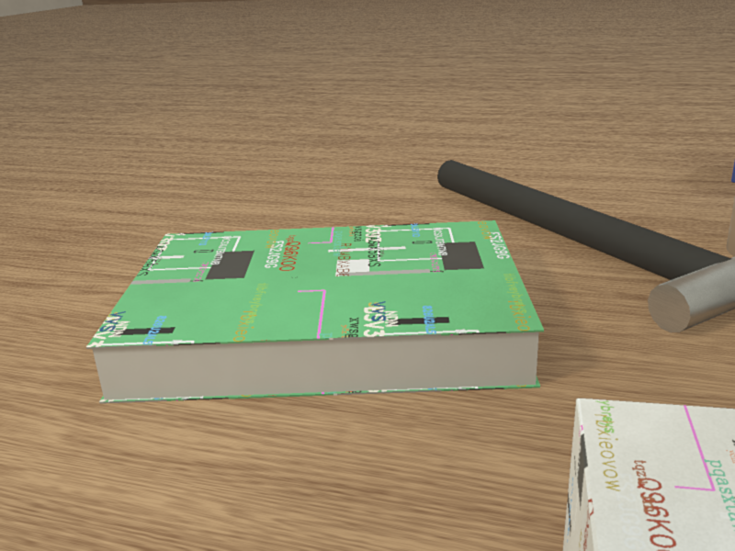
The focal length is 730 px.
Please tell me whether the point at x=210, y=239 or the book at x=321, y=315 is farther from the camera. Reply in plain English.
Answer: The point at x=210, y=239, by depth.
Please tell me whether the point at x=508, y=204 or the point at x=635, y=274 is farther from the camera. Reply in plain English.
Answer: The point at x=508, y=204, by depth.
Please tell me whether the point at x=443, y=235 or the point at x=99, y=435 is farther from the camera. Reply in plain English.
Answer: The point at x=443, y=235, by depth.
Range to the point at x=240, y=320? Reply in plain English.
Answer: About 35.6 centimetres.
